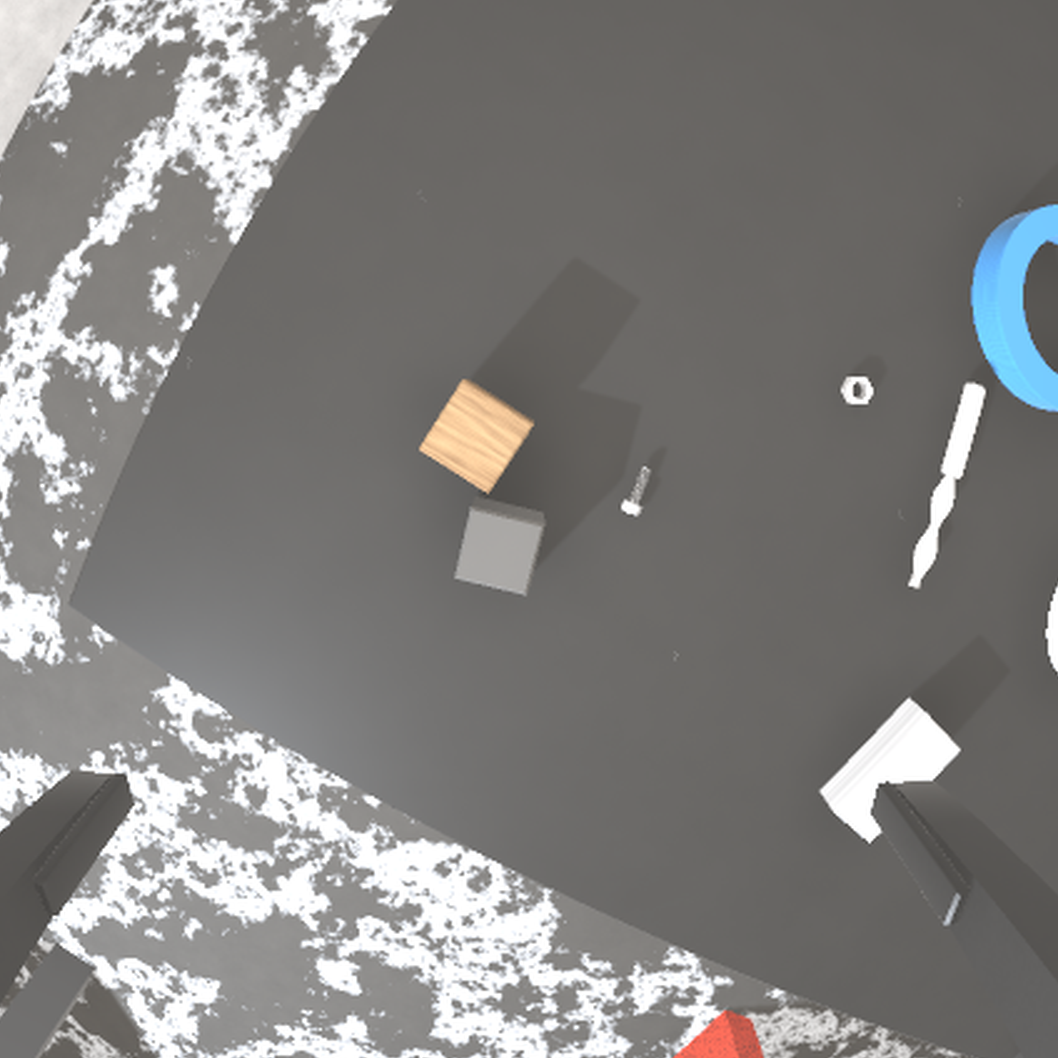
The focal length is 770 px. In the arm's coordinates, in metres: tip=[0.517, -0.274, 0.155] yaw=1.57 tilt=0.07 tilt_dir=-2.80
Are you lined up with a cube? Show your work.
Cube: at (500, 545)
Going straight down, the gripper lands at: (518, 522)
Gap right in the image: about -0.007 m
Gap up in the image: about -0.010 m
Image right, in the arm's axes = (cos(yaw), sin(yaw)) = (cos(1.57), sin(1.57)) = (0.001, 1.000)
Image up, in the arm's axes = (-sin(yaw), cos(yaw)) = (-1.000, 0.001)
Move = gap right * image right + gap up * image up = -0.007 * (0.001, 1.000) + (-0.010) * (-1.000, 0.001) = (0.010, -0.007) m
Goal = tip + move = (0.517, -0.274) + (0.010, -0.007) = (0.527, -0.281) m
Distance to move = sqrt(0.010^2 + (-0.007)^2) = 0.012 m
Lined up (within 0.02 m)? 0.012 < 0.02, so yes
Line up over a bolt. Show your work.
Bolt: at (637, 495)
Going straight down, the gripper lands at: (518, 522)
Gap right in the image: about 0.053 m
Gap up in the image: about 0.009 m
Image right, in the arm's axes = (cos(yaw), sin(yaw)) = (cos(1.57), sin(1.57)) = (0.001, 1.000)
Image up, in the arm's axes = (-sin(yaw), cos(yaw)) = (-1.000, 0.001)
Move = gap right * image right + gap up * image up = 0.053 * (0.001, 1.000) + 0.009 * (-1.000, 0.001) = (-0.009, 0.053) m
Goal = tip + move = (0.517, -0.274) + (-0.009, 0.053) = (0.508, -0.221) m
Distance to move = sqrt((-0.009)^2 + 0.053^2) = 0.054 m
Lined up to begin with (within 0.02 m)? 0.054 >= 0.02, so no
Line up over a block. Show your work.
Block: at (889, 759)
Going straight down, the gripper lands at: (518, 522)
Gap right in the image: about 0.192 m
Gap up in the image: about -0.118 m
Image right, in the arm's axes = (cos(yaw), sin(yaw)) = (cos(1.57), sin(1.57)) = (0.001, 1.000)
Image up, in the arm's axes = (-sin(yaw), cos(yaw)) = (-1.000, 0.001)
Move = gap right * image right + gap up * image up = 0.192 * (0.001, 1.000) + (-0.118) * (-1.000, 0.001) = (0.118, 0.192) m
Goal = tip + move = (0.517, -0.274) + (0.118, 0.192) = (0.635, -0.082) m
Distance to move = sqrt(0.118^2 + 0.192^2) = 0.225 m
Lined up to begin with (within 0.02 m)? 0.225 >= 0.02, so no
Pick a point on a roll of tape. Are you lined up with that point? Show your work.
Roll of tape: at (1006, 320)
Going straight down, the gripper lands at: (518, 522)
Gap right in the image: about 0.231 m
Gap up in the image: about 0.105 m
Image right, in the arm's axes = (cos(yaw), sin(yaw)) = (cos(1.57), sin(1.57)) = (0.001, 1.000)
Image up, in the arm's axes = (-sin(yaw), cos(yaw)) = (-1.000, 0.001)
Move = gap right * image right + gap up * image up = 0.231 * (0.001, 1.000) + 0.105 * (-1.000, 0.001) = (-0.105, 0.231) m
Goal = tip + move = (0.517, -0.274) + (-0.105, 0.231) = (0.412, -0.043) m
Distance to move = sqrt((-0.105)^2 + 0.231^2) = 0.254 m
Lined up (within 0.02 m)? 0.254 >= 0.02, so no
